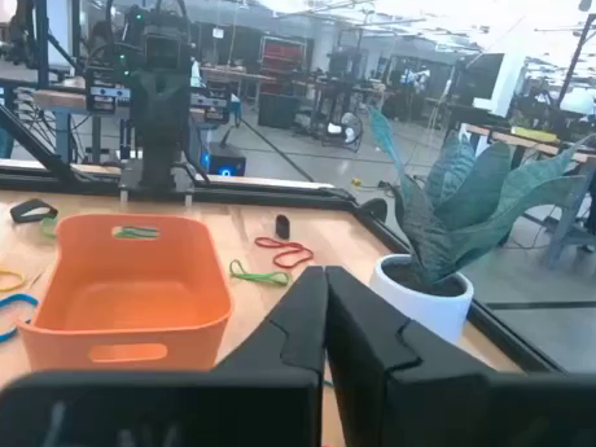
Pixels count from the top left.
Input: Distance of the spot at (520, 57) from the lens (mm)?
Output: About 3813 millimetres.
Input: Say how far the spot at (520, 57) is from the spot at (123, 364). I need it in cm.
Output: That's roughly 439.3 centimetres.
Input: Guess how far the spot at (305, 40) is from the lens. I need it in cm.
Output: Around 436.7 centimetres.
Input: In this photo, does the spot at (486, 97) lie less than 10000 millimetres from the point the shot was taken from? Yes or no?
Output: yes
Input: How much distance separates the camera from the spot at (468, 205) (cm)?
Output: It's about 38.3 centimetres away.
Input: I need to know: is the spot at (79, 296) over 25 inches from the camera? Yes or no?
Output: no
